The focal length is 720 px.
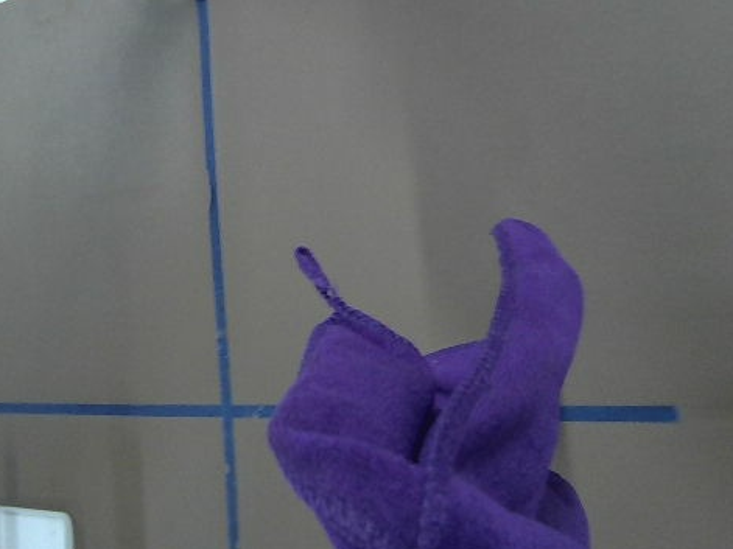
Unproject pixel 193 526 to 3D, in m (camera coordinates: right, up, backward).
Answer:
(-0.138, -0.202, -0.580)

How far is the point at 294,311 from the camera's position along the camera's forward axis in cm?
54.3

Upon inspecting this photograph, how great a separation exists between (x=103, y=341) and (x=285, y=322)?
189 millimetres

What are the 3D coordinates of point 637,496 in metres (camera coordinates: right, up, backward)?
(0.160, -0.131, -0.437)

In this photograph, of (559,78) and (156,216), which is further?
(156,216)

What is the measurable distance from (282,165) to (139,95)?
0.541 ft

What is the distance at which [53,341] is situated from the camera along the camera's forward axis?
65.5 cm

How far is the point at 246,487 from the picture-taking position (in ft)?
1.832

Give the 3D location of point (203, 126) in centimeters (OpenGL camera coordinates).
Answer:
(-13.5, 12.2, -58.5)

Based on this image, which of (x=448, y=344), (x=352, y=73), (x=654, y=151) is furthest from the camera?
(x=352, y=73)

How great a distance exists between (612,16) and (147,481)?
19.62 inches

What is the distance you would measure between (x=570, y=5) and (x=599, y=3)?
0.018 meters

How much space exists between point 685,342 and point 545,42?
20.5 cm

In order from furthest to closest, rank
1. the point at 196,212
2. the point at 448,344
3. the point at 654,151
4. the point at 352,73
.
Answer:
the point at 196,212, the point at 352,73, the point at 448,344, the point at 654,151

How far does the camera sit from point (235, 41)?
0.572 meters

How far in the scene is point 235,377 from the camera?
0.565m

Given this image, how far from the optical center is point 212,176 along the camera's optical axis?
22.86 inches

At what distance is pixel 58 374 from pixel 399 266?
0.351 m

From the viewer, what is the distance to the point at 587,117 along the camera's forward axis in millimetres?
453

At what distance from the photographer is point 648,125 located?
43.7cm

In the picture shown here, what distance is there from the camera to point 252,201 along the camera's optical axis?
0.562 meters

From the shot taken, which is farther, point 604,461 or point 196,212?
point 196,212

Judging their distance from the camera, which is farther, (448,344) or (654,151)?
(448,344)
